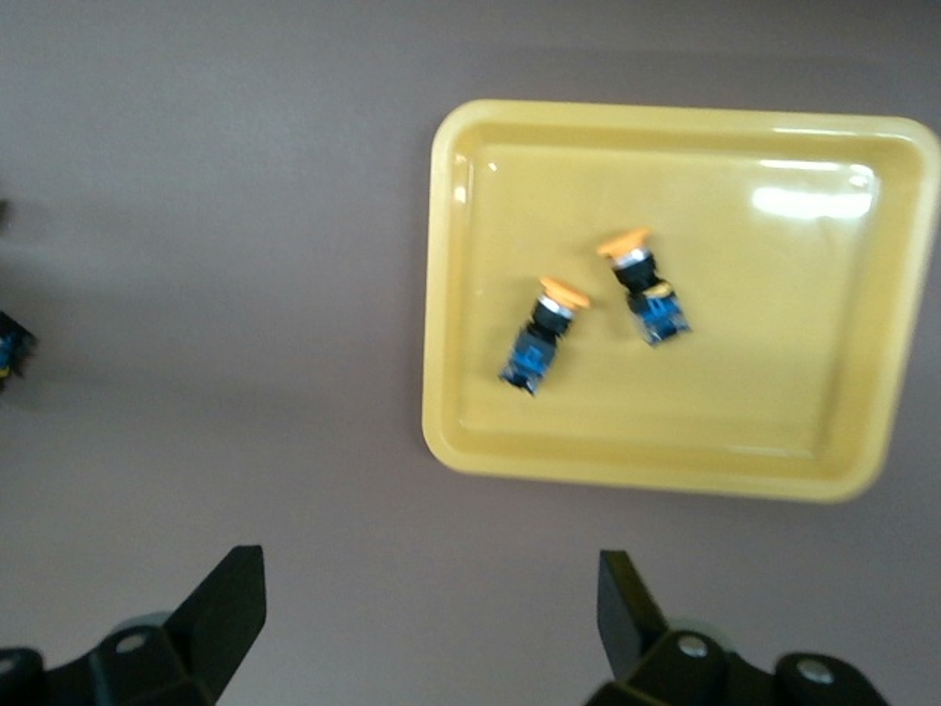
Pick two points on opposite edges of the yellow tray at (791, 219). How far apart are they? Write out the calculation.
Real size ≈ 33.5 cm
Edges: (428, 288), (915, 311)
Size in the image = √((915 − 428)² + (311 − 288)²) = 488 px
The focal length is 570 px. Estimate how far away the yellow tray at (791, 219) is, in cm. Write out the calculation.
Depth = focal length × real size ÷ size in the image = 570 × 33.5 ÷ 488 = 39.1 cm
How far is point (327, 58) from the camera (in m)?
0.41
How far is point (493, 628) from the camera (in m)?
0.49
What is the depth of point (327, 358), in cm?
45.4
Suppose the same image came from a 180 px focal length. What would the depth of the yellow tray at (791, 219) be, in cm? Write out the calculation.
Depth = focal length × real size ÷ size in the image = 180 × 33.5 ÷ 488 = 12.4 cm
